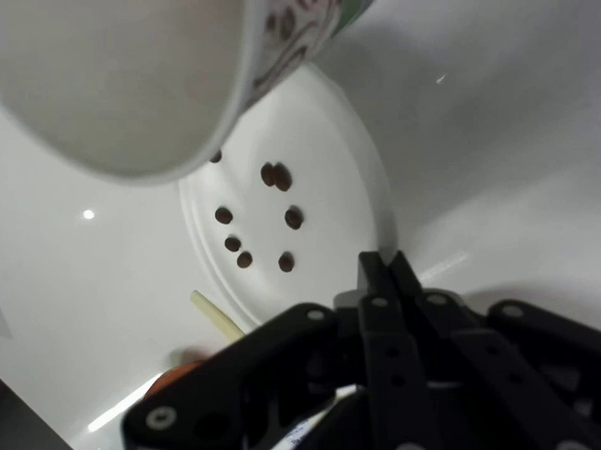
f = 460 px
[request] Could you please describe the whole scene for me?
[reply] A white cup with a decorative pattern is tilted over a round white plate, which has several small dark brown, bean-like pieces on it. The plate rests on a shiny white surface, with a pale stick-like object and part of a reddish-orange object nearby. A black gripper reaches in from the bottom of the view.
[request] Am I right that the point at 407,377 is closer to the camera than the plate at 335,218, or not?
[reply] Yep.
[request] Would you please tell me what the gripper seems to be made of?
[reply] It seems to be made mostly of plastic, with metal screws.
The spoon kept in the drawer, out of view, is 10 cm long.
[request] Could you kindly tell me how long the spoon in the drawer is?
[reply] The spoon in the drawer is 10 cm long.
